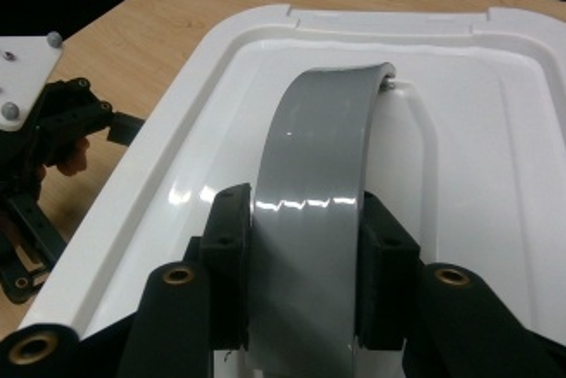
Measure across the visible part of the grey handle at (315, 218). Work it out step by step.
Actual size ~ 2.5 cm
Opposite edges: (253, 211), (358, 224)
Size in pixels = sqrt((358 - 253)**2 + (224 - 211)**2) = 106 px
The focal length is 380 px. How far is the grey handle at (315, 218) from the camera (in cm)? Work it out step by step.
Distance from the camera = focal length * actual size / size in pixels = 380 * 2.5 / 106 = 9.0 cm
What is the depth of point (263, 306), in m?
0.09
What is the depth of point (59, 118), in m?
0.23
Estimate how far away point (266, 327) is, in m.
0.09
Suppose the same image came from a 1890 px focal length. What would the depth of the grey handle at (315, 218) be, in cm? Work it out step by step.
Distance from the camera = focal length * actual size / size in pixels = 1890 * 2.5 / 106 = 44.6 cm
